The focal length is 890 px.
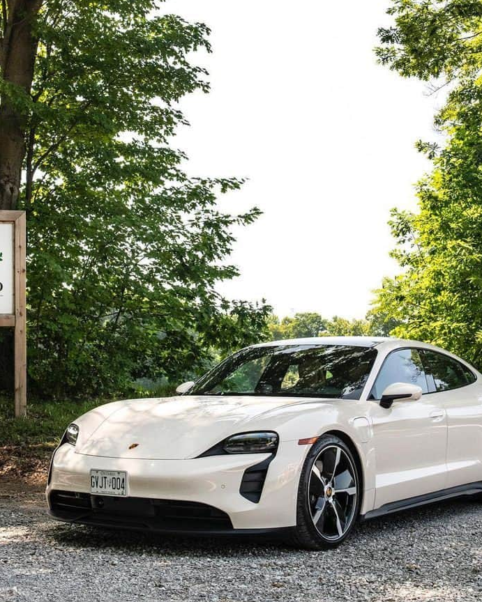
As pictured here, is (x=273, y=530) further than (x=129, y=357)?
No

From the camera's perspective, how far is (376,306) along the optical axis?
27062mm

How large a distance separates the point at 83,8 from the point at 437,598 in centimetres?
1370

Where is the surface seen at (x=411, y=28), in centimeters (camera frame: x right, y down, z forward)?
(427, -682, 2209)

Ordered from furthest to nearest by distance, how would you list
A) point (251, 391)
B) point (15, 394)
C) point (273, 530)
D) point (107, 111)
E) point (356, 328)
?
point (356, 328) → point (107, 111) → point (15, 394) → point (251, 391) → point (273, 530)

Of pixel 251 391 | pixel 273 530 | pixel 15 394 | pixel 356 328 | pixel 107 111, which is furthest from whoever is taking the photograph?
pixel 356 328

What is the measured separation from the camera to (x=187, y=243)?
16.8m

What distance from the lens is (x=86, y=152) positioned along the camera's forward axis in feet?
52.2

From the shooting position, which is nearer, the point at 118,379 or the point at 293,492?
the point at 293,492

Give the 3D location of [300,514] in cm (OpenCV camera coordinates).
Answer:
(39, 141, 603)

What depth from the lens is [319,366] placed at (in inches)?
289

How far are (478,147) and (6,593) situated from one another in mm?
19324

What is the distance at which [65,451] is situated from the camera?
261 inches

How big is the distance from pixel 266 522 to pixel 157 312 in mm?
11233

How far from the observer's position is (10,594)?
4882 mm

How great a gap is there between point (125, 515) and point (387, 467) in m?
2.02

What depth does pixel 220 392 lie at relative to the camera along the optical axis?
7.49 metres

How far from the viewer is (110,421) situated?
265 inches

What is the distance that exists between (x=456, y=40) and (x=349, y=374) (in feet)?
58.9

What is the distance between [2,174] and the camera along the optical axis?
51.4 feet

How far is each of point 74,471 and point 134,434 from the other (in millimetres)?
488

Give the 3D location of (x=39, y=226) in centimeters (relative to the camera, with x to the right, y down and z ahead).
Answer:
(-354, -130, 1551)

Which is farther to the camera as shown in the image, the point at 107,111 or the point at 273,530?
the point at 107,111
